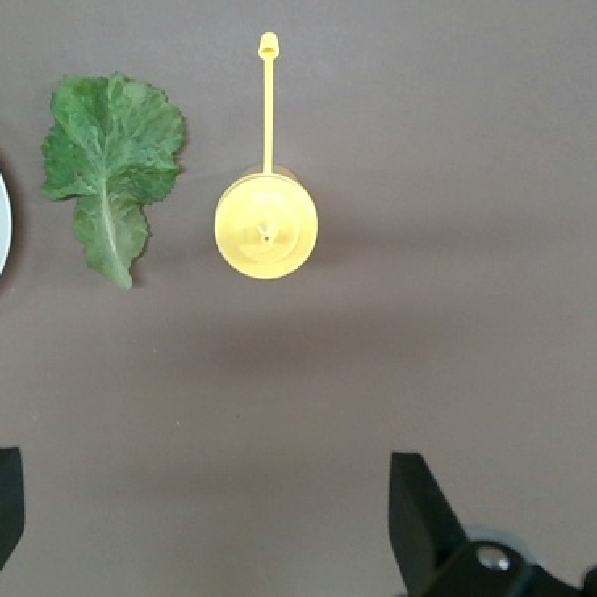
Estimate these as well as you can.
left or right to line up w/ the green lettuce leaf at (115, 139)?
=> Left!
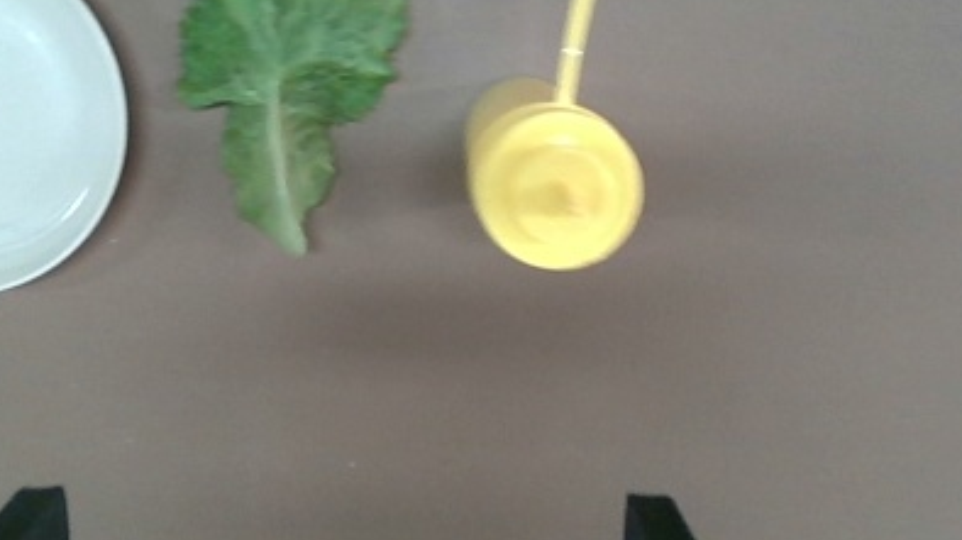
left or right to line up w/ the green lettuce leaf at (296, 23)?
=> Left!
